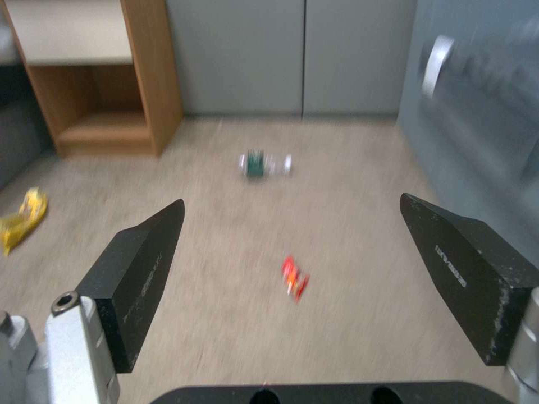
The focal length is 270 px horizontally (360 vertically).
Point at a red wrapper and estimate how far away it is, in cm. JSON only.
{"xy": [294, 277], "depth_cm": 57.9}
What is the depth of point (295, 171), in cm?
86.0
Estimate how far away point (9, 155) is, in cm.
79.0
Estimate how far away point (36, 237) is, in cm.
65.5
